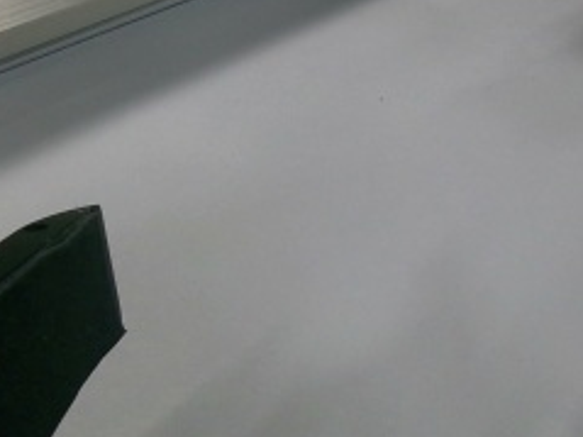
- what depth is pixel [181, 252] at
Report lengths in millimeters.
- 155 mm
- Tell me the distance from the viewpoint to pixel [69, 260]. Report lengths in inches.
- 3.2 in
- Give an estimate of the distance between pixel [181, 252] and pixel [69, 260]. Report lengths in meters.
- 0.074 m
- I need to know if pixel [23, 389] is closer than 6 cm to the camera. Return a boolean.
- False
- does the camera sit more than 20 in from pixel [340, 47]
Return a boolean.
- False
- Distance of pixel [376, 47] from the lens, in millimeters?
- 223 mm
